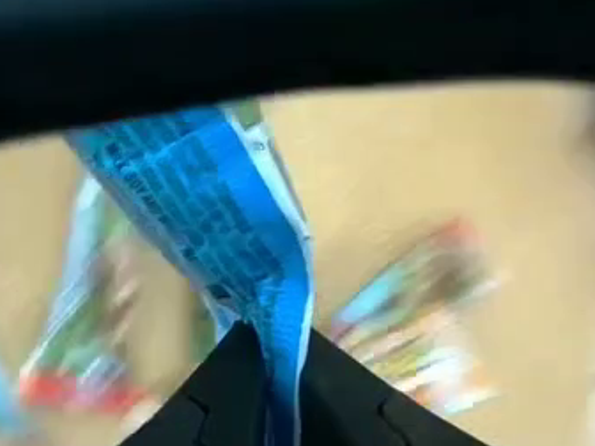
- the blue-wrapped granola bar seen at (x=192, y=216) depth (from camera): 9.1 centimeters.
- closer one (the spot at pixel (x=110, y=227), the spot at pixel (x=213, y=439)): The spot at pixel (x=213, y=439).
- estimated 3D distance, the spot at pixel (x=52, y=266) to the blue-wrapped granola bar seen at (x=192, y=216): 14.8 centimeters.
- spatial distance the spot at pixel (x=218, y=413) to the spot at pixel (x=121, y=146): 4.3 centimeters.
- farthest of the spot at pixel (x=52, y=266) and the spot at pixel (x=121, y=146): The spot at pixel (x=52, y=266).
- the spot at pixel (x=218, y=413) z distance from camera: 6.7 centimeters.
